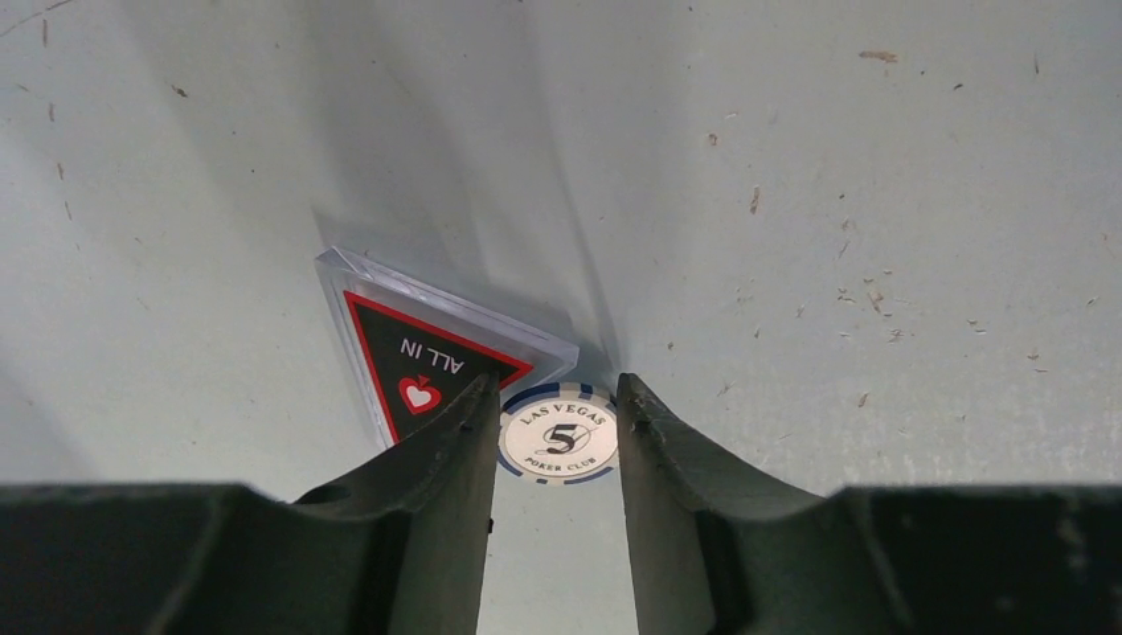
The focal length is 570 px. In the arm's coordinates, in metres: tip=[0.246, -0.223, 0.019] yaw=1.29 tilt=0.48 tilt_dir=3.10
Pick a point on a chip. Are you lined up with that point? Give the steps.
Chip: pixel (559, 416)
Spot straight below the gripper: (559, 388)
Gap right in the picture ≈ -0.001 m
Gap up in the picture ≈ -0.009 m
Picture right, in the arm's axes = (cos(yaw), sin(yaw)) = (cos(1.29), sin(1.29)) = (0.277, 0.961)
Picture up, in the arm's axes = (-sin(yaw), cos(yaw)) = (-0.961, 0.277)
Move = gap right * picture right + gap up * picture up = -0.001 * (0.277, 0.961) + (-0.009) * (-0.961, 0.277) = (0.008, -0.003) m
New position = tip + move = (0.246, -0.223) + (0.008, -0.003) = (0.254, -0.226) m
Length of the move = sqrt(0.008^2 + (-0.003)^2) = 0.009 m
Lined up (within 0.02 m)? 0.009 < 0.02, so yes
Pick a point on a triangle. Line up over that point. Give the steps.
Triangle: pixel (426, 363)
Spot straight below the gripper: (559, 388)
Gap right in the picture ≈ -0.036 m
Gap up in the picture ≈ 0.005 m
Picture right, in the arm's axes = (cos(yaw), sin(yaw)) = (cos(1.29), sin(1.29)) = (0.277, 0.961)
Picture up, in the arm's axes = (-sin(yaw), cos(yaw)) = (-0.961, 0.277)
Move = gap right * picture right + gap up * picture up = -0.036 * (0.277, 0.961) + 0.005 * (-0.961, 0.277) = (-0.015, -0.033) m
New position = tip + move = (0.246, -0.223) + (-0.015, -0.033) = (0.231, -0.256) m
Length of the move = sqrt((-0.015)^2 + (-0.033)^2) = 0.036 m
Lined up before the move (within 0.02 m)? 0.036 >= 0.02, so no
